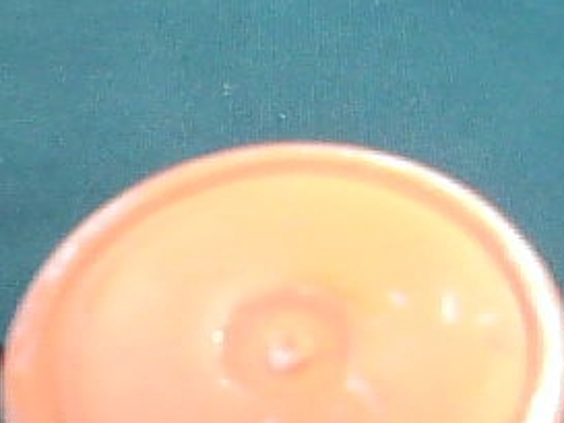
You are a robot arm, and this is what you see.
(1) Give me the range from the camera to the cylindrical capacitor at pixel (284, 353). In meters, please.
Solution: 0.09 m
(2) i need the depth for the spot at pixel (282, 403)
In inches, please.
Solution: 3 in
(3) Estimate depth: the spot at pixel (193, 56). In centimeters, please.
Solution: 58 cm
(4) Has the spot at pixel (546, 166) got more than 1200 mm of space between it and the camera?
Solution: no
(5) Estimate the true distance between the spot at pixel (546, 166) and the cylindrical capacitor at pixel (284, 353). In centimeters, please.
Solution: 47 cm
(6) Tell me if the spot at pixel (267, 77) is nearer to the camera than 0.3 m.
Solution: no
